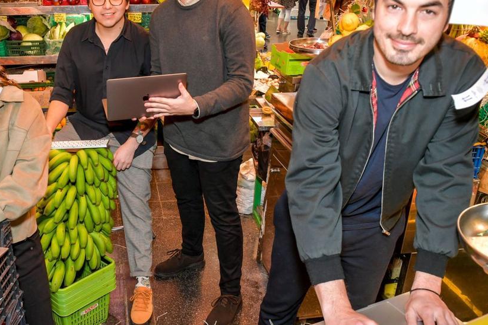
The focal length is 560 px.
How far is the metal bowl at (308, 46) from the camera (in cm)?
344.5
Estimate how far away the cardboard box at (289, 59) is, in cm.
343.9
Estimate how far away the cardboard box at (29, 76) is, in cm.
498.8
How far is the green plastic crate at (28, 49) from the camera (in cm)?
530.9
